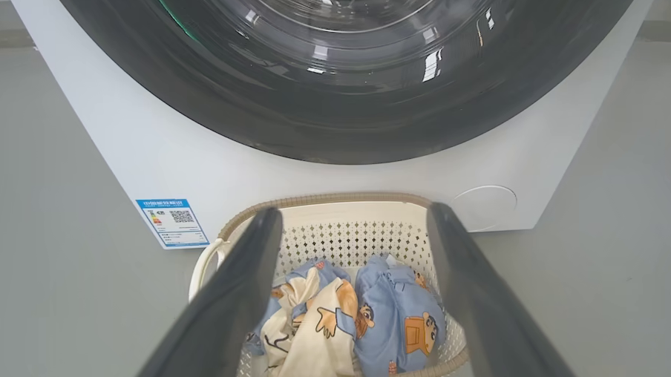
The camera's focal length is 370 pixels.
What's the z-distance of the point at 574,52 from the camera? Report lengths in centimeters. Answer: 30.5 cm
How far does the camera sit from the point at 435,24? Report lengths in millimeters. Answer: 359 mm
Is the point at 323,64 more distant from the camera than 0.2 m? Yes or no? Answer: yes
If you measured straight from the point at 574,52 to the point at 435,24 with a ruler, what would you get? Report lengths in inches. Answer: 5.2 in
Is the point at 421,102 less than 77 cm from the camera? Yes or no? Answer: yes
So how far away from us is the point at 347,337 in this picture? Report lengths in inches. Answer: 17.2 in
